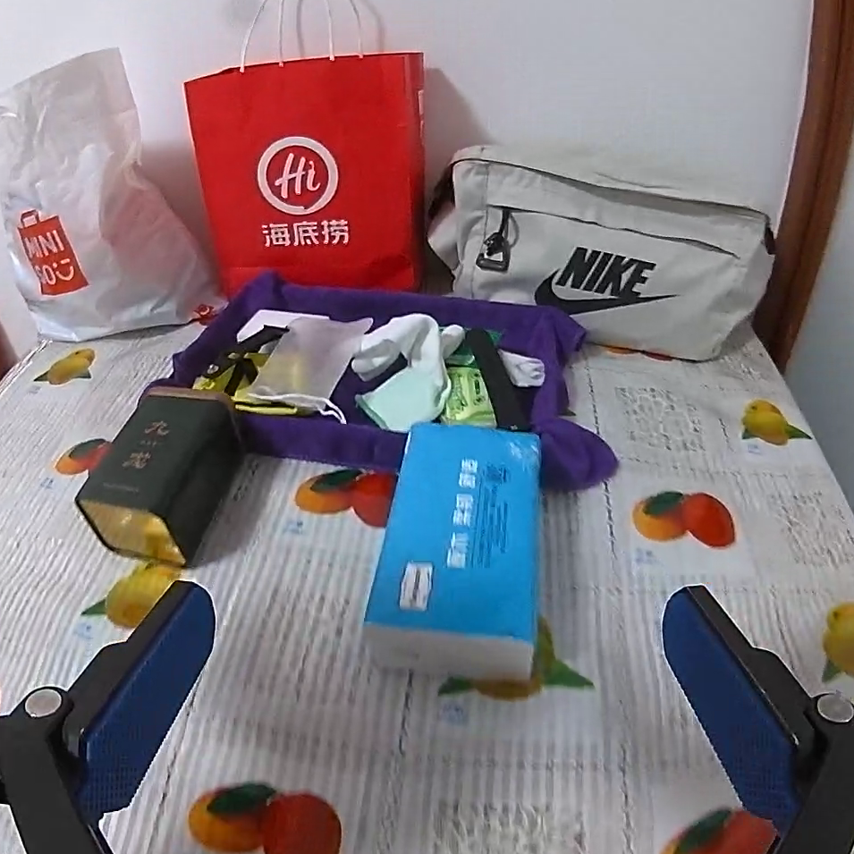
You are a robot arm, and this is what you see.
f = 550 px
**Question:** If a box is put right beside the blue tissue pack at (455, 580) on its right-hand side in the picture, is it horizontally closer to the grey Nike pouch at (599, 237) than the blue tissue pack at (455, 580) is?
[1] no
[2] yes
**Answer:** [2]

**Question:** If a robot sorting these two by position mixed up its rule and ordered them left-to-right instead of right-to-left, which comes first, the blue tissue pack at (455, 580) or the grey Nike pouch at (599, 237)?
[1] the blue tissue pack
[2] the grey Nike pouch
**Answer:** [1]

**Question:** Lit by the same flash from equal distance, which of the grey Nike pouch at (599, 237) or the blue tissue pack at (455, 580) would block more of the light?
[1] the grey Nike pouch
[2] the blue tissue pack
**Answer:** [1]

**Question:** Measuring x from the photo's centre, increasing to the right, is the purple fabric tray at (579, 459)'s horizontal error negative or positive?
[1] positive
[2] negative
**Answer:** [1]

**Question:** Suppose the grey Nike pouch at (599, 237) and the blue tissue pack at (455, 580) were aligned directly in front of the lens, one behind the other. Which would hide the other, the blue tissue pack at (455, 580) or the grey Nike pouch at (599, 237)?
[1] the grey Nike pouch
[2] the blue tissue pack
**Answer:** [2]

